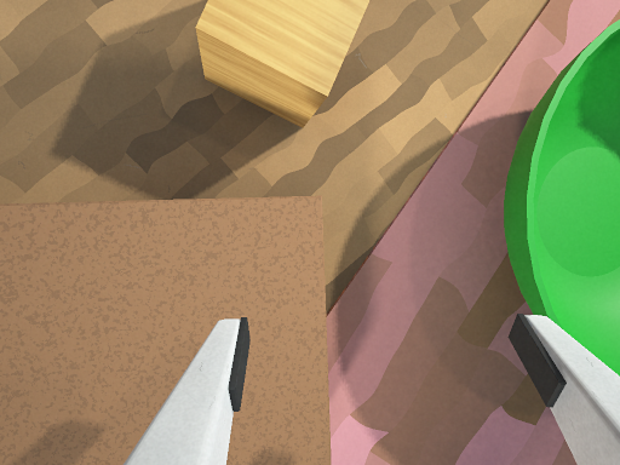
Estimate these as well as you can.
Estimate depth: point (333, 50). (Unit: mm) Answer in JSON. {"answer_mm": 143}
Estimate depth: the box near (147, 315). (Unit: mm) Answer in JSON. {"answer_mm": 145}
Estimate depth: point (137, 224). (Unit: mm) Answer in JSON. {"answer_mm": 144}
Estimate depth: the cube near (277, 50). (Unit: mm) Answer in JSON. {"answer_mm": 139}
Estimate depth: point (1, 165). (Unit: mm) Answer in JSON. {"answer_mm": 168}
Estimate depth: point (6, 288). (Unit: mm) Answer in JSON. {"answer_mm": 136}
